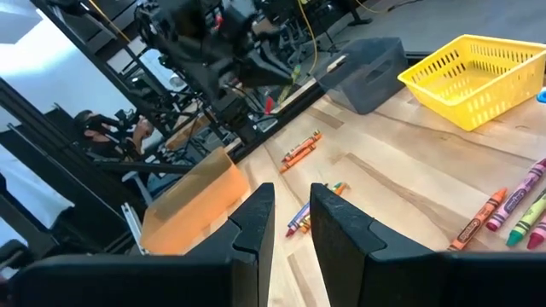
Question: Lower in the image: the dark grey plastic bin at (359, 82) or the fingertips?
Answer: In the image, the fingertips appear lower than the dark grey plastic bin at (359, 82).

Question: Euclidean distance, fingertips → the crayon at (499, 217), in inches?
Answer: 9.4 inches away.

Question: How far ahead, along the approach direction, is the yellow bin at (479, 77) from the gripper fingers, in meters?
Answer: 0.323 meters ahead.

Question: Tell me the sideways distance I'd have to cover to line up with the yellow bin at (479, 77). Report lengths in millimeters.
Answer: Roughly 291 millimeters to the right.

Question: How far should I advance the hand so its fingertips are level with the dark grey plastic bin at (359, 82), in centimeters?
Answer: Around 41.6 centimeters forward.

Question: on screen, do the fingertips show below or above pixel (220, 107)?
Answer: In the frame, the fingertips are below pixel (220, 107).

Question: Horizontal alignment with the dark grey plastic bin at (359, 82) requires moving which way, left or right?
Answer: It's right for the dark grey plastic bin at (359, 82).

